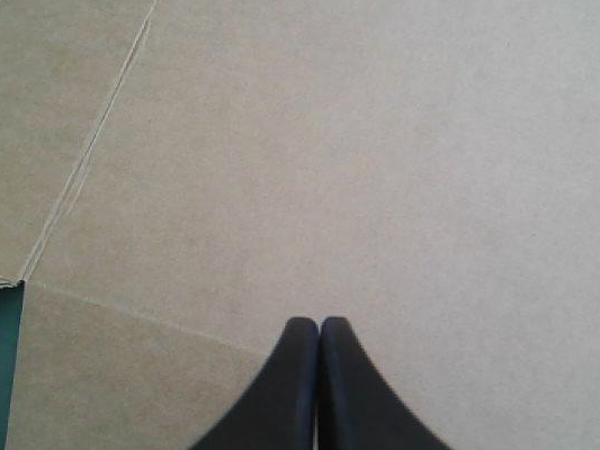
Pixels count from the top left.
**Seen from the camera, which is farther off, pixel column 580, row 354 or pixel column 225, row 48?**
pixel column 225, row 48

**Pixel column 93, row 215: less than 150 millimeters from camera? (yes/no)**
no

**how far away is pixel column 467, row 411 from the camera in this shot
Give it in millimetres. Just the number.**
235

**how far away is pixel column 467, row 411 from pixel column 278, row 96
Give it in millimetres. Just the number.**
175

**100 millimeters: is pixel column 36, row 12 farther than that from the camera? (yes/no)**
yes

